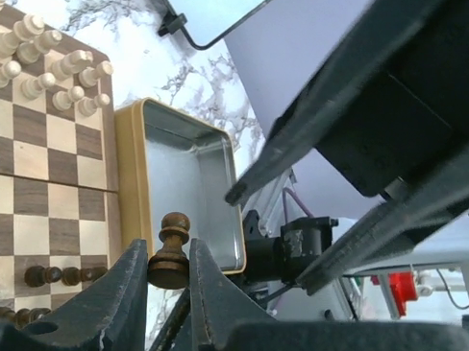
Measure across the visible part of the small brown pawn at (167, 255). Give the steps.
Physical size ≈ 2.8 cm
Edges: (167, 289), (169, 213)
Apparent size = √((169 − 167)² + (289 − 213)²) = 76 px
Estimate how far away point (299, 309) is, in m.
0.770
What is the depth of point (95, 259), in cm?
35.9
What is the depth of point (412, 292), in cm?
144.4
